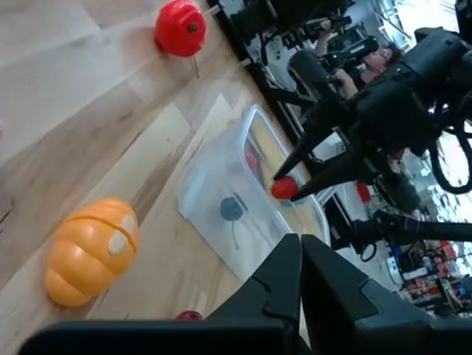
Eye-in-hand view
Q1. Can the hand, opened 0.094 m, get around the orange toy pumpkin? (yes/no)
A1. Yes

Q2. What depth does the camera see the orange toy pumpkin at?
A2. 0.183 m

